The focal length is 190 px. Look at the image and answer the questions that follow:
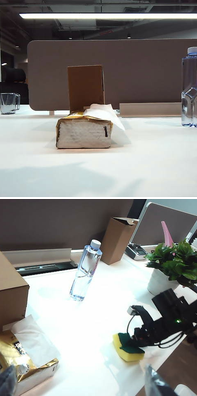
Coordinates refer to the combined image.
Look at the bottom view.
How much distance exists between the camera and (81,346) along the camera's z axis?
0.547m

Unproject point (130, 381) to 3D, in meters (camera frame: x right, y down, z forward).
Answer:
(0.087, 0.229, 0.510)

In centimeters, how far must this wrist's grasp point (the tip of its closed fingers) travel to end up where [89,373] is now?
42.3

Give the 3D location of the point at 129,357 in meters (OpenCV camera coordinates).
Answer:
(0.092, 0.174, 0.544)

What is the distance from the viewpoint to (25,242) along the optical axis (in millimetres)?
775

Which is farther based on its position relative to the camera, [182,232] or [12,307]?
[182,232]

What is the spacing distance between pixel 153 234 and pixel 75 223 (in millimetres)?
851

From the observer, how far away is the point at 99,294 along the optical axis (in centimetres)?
79.5

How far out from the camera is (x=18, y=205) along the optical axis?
65.8cm

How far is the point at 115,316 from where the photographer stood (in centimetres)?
71.5

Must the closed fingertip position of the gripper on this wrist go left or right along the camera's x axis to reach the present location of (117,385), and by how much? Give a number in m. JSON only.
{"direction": "right", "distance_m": 0.058}

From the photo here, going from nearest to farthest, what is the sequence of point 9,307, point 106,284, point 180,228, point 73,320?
point 9,307
point 73,320
point 106,284
point 180,228

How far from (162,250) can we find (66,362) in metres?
0.685

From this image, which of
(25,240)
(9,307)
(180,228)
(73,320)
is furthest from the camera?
(180,228)

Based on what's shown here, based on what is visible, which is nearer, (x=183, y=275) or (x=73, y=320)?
(x=73, y=320)

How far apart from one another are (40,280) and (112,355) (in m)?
0.400

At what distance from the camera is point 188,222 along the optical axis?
1731 millimetres

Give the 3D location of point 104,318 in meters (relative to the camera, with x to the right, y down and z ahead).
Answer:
(0.023, 0.076, 0.683)

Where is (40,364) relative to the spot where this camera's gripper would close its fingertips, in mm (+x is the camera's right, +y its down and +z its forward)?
(-115, 104, 302)

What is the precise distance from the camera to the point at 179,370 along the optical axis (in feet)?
5.655

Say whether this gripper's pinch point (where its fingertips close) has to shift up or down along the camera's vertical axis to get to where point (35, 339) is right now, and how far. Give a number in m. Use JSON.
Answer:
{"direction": "down", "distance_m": 0.060}

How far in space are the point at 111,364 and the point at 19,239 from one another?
0.590 meters

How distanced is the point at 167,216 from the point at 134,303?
964mm

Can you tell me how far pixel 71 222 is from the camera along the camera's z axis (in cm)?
86.5

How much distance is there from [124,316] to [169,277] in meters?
0.287

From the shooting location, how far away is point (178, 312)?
19.00 inches
